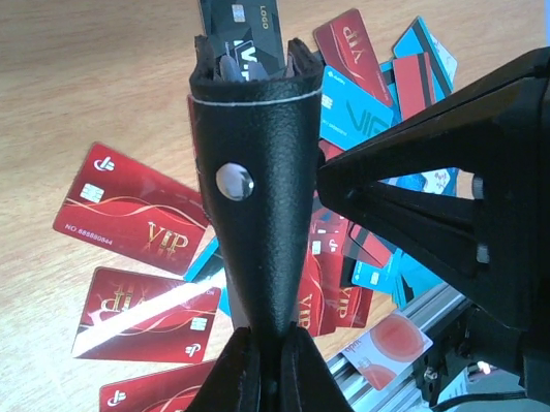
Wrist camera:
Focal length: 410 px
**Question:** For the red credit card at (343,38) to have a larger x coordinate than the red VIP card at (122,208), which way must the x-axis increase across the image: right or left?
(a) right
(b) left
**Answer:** a

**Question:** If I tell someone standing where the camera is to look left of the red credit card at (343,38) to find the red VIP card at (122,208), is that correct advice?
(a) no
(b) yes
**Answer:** b

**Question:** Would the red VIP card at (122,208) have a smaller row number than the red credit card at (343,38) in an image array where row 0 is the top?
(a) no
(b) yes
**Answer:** a

